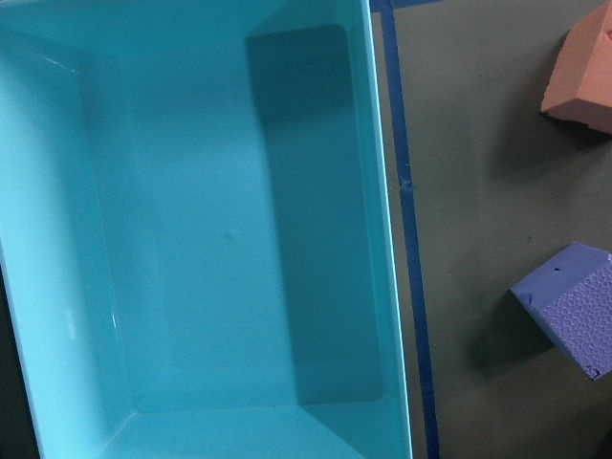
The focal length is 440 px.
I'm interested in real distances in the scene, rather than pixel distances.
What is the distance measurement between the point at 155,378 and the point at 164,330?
4.5 centimetres

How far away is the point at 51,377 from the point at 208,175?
185 millimetres

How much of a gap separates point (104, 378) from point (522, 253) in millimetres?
350

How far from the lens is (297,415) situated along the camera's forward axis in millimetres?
369

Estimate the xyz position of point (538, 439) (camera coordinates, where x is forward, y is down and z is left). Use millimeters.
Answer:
(360, 168, -189)

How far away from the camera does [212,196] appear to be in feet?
1.187

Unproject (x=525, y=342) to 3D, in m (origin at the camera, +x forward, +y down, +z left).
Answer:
(0.351, 0.088, -0.173)

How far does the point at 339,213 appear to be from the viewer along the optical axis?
353 millimetres

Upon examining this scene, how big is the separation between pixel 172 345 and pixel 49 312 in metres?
0.104

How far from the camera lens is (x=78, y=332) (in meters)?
0.345

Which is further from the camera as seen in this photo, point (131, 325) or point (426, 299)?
point (131, 325)

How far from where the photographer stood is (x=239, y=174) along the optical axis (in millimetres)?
357

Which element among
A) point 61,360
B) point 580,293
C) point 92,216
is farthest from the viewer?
point 92,216

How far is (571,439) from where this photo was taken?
357 mm

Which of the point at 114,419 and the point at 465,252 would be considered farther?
the point at 114,419

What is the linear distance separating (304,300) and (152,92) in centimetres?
20.8

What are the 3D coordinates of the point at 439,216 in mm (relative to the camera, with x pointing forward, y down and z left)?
(346, -12, -103)

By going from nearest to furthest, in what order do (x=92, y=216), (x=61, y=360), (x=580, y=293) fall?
(x=580, y=293) → (x=61, y=360) → (x=92, y=216)

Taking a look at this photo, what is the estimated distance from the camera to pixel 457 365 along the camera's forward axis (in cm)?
36.0

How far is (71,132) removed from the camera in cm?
35.0

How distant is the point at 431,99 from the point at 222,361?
272 millimetres

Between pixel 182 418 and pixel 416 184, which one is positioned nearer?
pixel 416 184

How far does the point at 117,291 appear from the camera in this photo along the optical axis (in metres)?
0.381
